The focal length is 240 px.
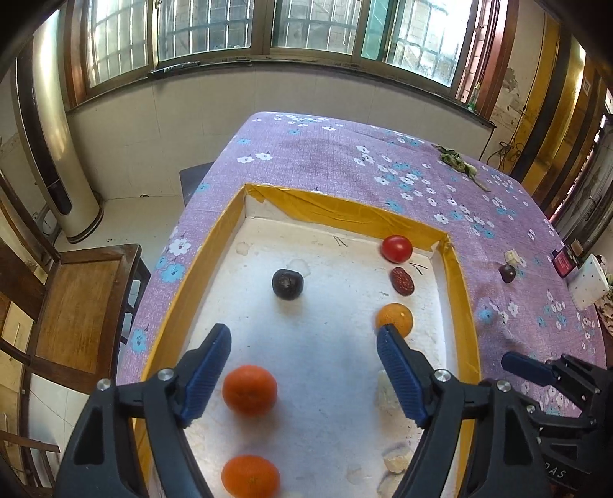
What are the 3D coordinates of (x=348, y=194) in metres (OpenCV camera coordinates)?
(0.062, -0.095, 0.310)

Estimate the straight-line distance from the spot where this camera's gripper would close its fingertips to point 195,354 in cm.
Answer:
6.4

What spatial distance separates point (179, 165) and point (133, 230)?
50.5cm

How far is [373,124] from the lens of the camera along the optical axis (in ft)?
3.415

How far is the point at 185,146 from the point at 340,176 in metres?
1.208

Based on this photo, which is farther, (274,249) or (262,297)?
(274,249)

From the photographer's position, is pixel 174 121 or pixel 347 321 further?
pixel 174 121

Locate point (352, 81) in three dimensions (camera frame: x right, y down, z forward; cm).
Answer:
(24.0, -87.7, 86.7)

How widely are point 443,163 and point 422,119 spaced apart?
81.1 centimetres

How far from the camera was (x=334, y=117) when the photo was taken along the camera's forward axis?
102.7 centimetres

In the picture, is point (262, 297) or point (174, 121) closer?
point (262, 297)

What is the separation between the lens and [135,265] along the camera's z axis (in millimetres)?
523

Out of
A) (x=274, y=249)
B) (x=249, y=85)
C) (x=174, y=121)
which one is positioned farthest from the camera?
(x=174, y=121)

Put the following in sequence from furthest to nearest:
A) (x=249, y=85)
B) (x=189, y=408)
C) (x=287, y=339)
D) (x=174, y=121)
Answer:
(x=174, y=121) → (x=249, y=85) → (x=287, y=339) → (x=189, y=408)

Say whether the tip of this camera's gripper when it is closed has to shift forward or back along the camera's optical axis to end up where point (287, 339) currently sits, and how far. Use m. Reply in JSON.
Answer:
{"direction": "forward", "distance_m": 0.045}

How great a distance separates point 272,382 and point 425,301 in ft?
0.552

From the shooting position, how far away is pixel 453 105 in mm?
871

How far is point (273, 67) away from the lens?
818 mm

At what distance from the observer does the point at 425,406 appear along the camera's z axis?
0.199ft

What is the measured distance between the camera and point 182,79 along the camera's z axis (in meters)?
0.801

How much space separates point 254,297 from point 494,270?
32.0 cm

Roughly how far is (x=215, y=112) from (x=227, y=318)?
1.222 m

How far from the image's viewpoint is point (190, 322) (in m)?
0.160

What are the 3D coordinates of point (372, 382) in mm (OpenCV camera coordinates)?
(54, 92, 161)

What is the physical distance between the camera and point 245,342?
6.62 inches

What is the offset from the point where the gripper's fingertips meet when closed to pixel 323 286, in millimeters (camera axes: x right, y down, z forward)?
(18, -15, 79)

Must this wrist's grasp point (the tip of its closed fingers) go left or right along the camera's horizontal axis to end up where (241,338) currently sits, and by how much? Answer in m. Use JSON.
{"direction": "left", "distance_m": 0.046}
